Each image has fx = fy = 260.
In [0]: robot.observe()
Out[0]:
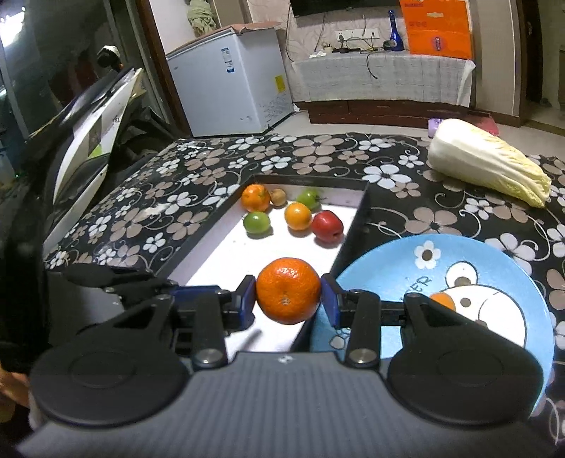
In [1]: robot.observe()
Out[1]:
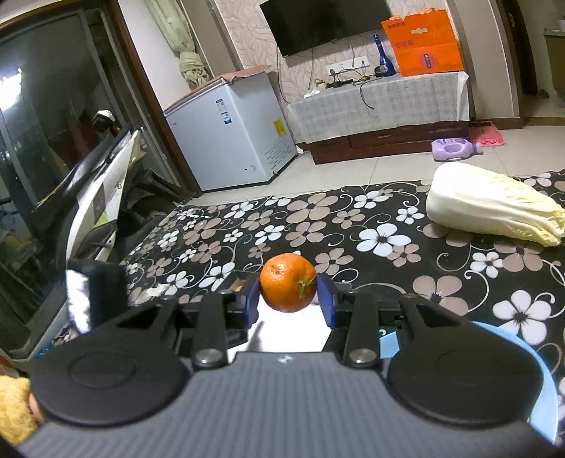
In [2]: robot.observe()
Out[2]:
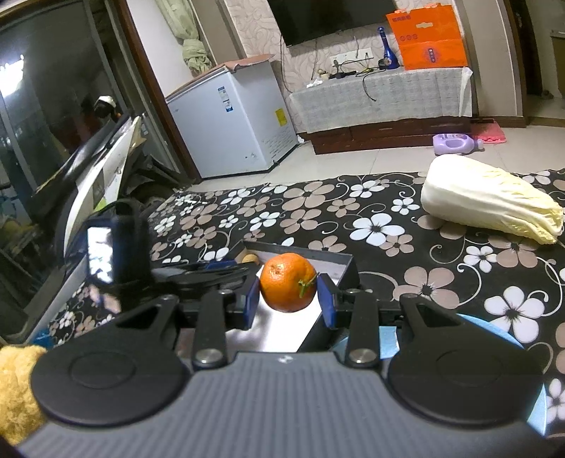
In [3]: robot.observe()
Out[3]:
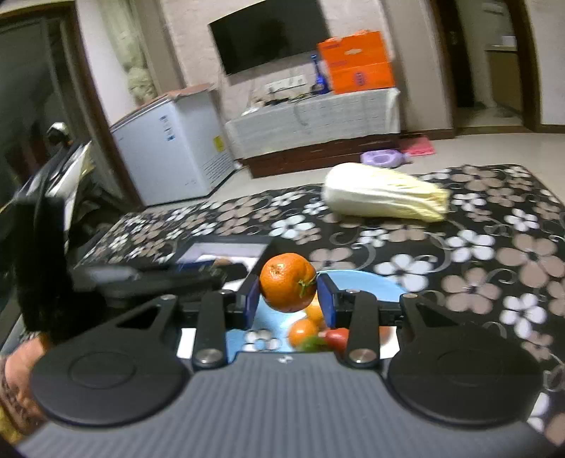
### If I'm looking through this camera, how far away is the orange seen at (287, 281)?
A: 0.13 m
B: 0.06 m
A: 0.13 m

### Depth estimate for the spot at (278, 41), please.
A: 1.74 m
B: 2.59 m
A: 1.74 m

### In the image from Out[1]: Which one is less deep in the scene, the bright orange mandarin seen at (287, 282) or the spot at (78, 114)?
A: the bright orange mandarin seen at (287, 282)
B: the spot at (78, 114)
A: the bright orange mandarin seen at (287, 282)

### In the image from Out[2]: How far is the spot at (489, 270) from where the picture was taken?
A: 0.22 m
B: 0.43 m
A: 0.22 m

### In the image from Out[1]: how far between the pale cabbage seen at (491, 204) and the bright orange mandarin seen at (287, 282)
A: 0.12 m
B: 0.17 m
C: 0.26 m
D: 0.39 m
C: 0.26 m

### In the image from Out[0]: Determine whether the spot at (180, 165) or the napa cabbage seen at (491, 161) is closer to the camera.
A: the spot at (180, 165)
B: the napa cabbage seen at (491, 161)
B: the napa cabbage seen at (491, 161)

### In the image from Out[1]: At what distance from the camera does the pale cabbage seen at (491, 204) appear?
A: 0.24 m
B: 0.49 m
A: 0.24 m

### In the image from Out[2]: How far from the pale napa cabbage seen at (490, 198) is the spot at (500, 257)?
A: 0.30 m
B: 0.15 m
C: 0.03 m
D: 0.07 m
D: 0.07 m

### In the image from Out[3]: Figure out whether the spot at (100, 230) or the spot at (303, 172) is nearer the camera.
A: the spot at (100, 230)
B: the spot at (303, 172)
A: the spot at (100, 230)

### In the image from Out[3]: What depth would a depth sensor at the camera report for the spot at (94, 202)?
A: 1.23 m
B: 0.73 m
A: 1.23 m

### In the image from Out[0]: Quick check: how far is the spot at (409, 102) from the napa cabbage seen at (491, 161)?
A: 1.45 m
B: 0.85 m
A: 1.45 m

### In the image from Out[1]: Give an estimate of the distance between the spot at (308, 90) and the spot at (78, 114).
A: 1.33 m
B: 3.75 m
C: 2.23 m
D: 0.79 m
C: 2.23 m

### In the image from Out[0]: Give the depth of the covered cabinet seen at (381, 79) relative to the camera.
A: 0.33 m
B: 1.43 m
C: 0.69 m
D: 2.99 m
B: 1.43 m

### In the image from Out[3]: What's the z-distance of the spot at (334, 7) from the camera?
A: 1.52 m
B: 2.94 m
A: 1.52 m

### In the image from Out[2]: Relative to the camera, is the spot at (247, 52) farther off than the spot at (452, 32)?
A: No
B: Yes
B: Yes

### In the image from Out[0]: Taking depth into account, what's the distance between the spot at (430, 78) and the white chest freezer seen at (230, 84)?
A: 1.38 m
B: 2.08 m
A: 1.38 m

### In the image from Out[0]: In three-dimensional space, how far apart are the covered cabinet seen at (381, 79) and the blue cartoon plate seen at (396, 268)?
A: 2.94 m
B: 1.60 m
B: 1.60 m

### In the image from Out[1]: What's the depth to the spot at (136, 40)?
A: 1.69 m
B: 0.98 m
A: 1.69 m

